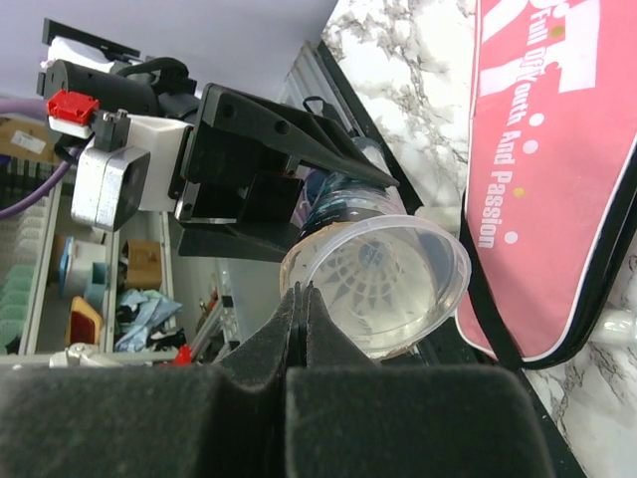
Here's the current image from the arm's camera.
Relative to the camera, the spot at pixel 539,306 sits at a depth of 29.1 cm.
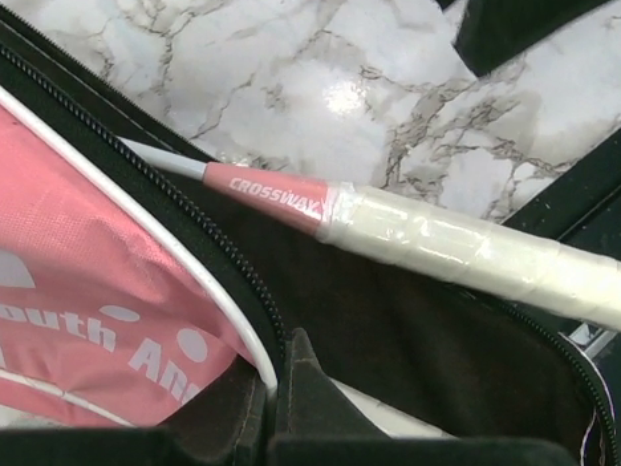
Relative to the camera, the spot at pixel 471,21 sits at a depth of 15.0 cm.
